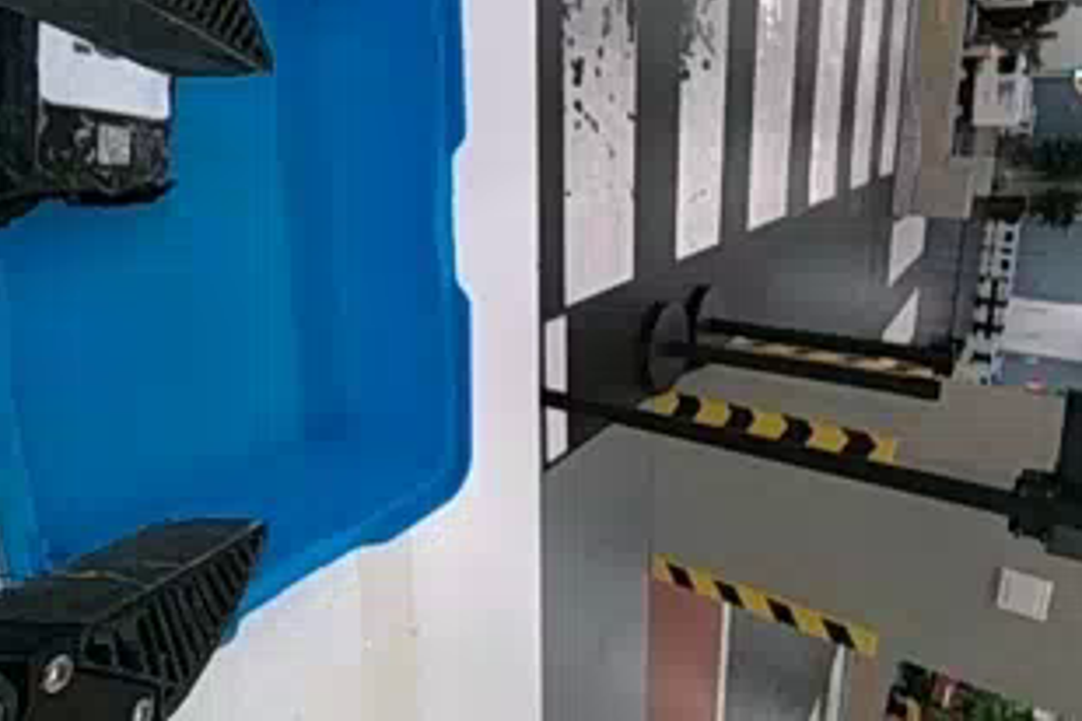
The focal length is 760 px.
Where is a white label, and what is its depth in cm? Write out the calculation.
Location: (92, 82)
Edge pixels: (41, 61), (171, 113)
Size in pixels = √((171 − 41)² + (113 − 61)²) = 140 px
Physical size ≈ 5.1 cm
Distance from the camera = focal length × physical size / size in pixels = 760 × 5.1 / 140 = 27.7 cm
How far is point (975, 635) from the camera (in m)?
2.222
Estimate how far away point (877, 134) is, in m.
5.301
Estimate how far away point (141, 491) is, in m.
0.360
